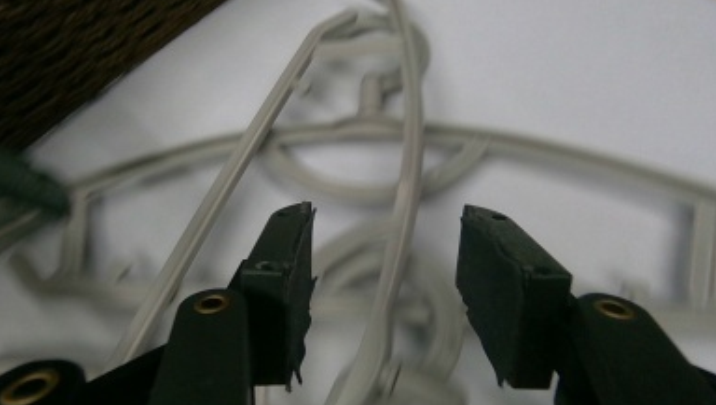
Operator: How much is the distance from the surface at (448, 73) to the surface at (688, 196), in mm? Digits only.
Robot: 133
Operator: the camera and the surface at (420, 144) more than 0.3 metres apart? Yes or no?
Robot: No
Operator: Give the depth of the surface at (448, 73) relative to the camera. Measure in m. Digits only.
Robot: 0.241
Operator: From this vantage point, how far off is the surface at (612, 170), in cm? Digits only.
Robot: 19.9
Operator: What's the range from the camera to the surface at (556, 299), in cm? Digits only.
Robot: 7.0
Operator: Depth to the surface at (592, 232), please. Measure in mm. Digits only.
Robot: 195
